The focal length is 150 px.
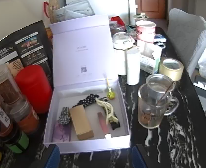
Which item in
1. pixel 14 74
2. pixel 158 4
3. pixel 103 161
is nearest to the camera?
pixel 103 161

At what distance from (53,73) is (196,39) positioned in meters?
0.630

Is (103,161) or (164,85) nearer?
(103,161)

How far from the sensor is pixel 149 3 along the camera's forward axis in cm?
342.5

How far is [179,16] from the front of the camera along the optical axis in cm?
78.2

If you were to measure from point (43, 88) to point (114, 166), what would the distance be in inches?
12.43

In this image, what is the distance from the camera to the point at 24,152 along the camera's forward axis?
1.245ft

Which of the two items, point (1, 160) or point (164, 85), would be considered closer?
point (1, 160)

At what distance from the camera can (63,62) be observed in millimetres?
527

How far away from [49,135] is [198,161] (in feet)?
1.394

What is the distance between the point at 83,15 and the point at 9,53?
367 mm

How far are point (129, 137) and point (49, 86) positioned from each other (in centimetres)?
31.0

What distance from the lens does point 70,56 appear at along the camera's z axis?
532mm

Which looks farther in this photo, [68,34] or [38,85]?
[68,34]

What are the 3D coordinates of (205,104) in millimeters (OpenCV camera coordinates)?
(1122, 181, 1344)

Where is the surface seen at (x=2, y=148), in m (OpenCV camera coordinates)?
(-0.338, 0.204, 0.387)

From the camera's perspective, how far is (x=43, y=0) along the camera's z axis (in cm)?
83.5

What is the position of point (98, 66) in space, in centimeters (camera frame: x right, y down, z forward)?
(-1.6, -5.8, 51.5)

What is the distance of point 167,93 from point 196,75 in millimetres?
1500

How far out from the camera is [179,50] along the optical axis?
75.1cm

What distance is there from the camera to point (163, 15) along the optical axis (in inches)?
140.74

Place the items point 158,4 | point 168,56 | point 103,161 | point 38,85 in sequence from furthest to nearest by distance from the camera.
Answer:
point 158,4 → point 168,56 → point 38,85 → point 103,161

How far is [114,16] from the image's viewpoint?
1.063 metres
